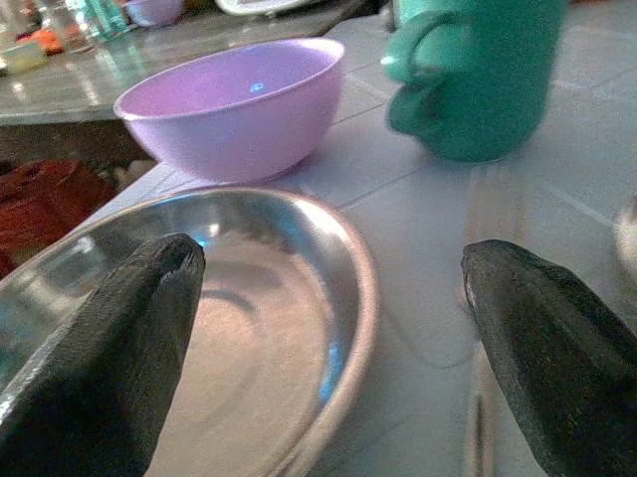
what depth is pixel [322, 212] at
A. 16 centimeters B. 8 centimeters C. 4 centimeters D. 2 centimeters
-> A
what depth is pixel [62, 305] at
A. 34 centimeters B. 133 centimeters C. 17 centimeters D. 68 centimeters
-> C
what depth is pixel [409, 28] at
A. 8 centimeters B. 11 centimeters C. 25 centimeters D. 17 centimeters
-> D
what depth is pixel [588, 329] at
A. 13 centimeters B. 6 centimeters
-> B
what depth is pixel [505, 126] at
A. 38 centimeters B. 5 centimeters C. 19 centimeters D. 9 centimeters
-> C
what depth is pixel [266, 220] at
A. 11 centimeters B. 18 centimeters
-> B
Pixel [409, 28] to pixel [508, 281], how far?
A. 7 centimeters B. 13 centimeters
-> B
